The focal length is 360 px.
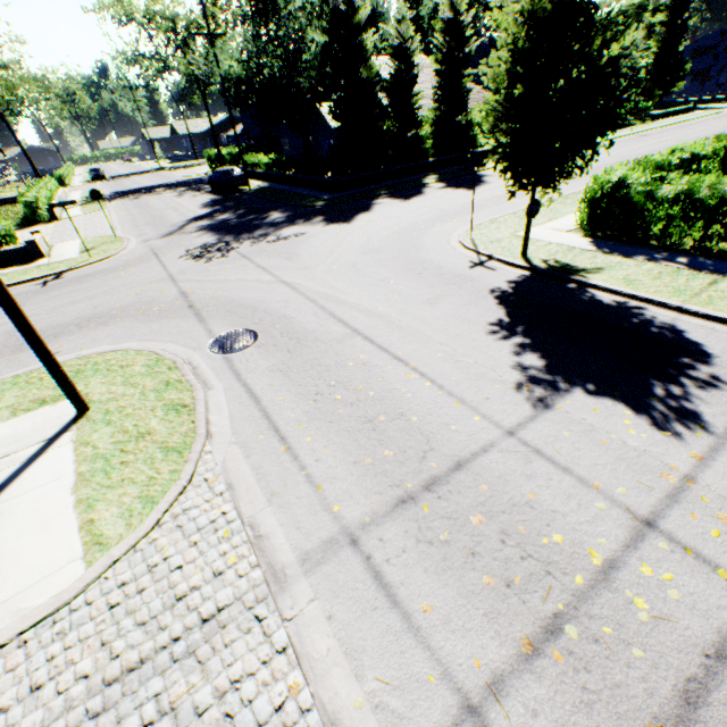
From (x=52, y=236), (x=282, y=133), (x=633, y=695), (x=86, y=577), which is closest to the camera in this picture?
(x=633, y=695)

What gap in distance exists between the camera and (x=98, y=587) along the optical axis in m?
3.99

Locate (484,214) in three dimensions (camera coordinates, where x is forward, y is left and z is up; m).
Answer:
(15.53, -5.17, 6.38)

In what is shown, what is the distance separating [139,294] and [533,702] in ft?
43.3

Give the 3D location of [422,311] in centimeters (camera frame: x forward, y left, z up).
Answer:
(869, -140, 124)

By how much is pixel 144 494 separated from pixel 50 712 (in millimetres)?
2186

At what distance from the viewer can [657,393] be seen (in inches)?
221

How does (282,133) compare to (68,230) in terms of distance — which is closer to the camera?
(68,230)

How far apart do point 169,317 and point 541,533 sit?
9.86m

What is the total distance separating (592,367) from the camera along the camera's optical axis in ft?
20.7

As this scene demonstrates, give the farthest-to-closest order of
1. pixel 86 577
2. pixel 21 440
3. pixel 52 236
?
pixel 52 236
pixel 21 440
pixel 86 577

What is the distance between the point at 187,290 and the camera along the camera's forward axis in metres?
11.5

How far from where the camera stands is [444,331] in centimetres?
783

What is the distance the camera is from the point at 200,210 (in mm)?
23500

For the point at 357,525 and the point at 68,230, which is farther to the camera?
the point at 68,230

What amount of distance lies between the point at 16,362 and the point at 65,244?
45.1 ft

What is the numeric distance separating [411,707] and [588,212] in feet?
42.6

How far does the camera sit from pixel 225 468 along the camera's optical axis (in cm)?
526

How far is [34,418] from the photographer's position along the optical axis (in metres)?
6.63

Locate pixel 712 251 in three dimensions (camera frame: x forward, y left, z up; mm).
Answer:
(9312, -8949, 2867)

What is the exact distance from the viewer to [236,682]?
3193 mm

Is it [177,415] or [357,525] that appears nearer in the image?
[357,525]

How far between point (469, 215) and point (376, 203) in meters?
5.96
